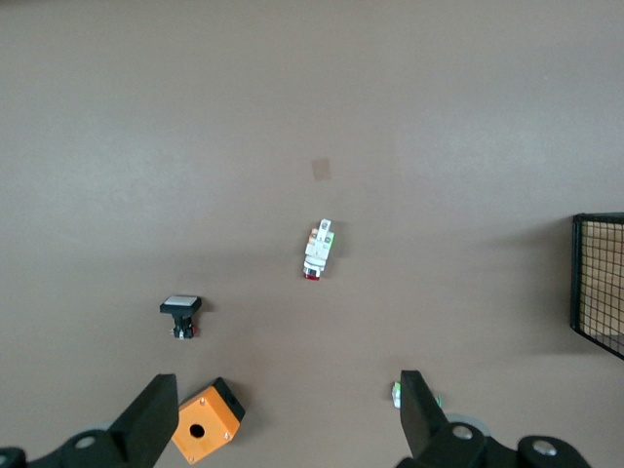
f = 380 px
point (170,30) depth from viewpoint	52 cm
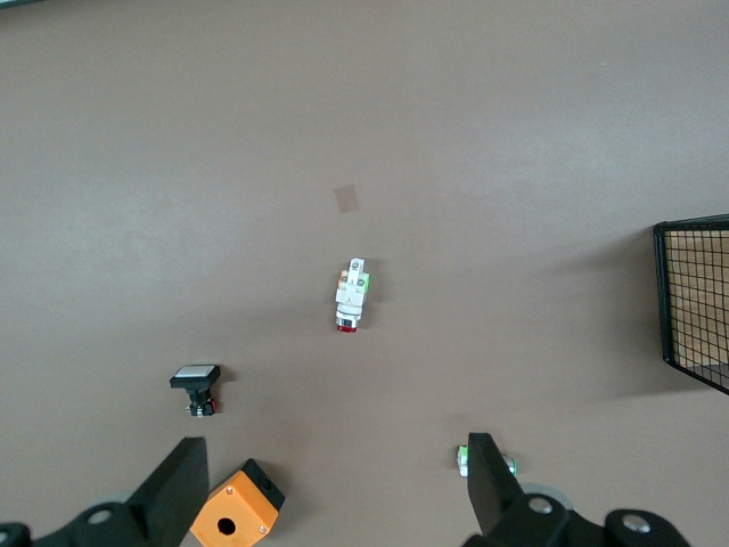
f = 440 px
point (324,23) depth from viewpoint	49 cm
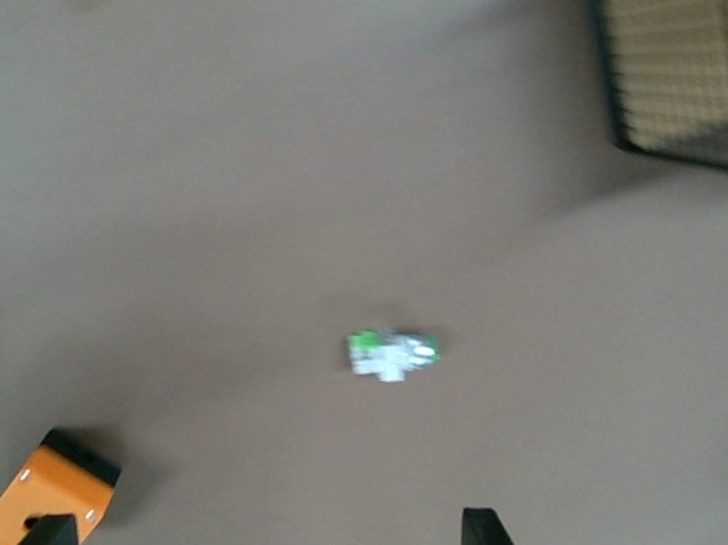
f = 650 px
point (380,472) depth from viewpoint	58 cm
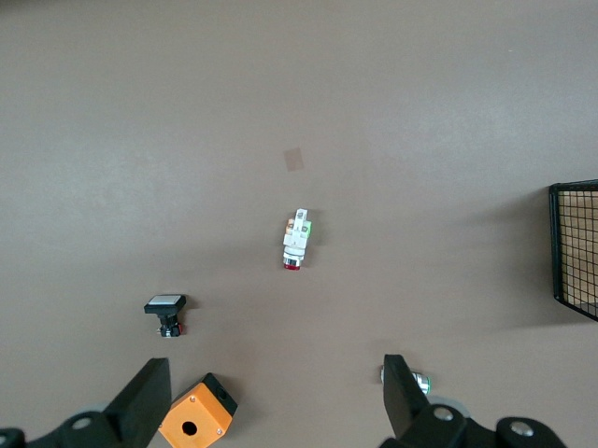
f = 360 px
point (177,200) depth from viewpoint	53 cm
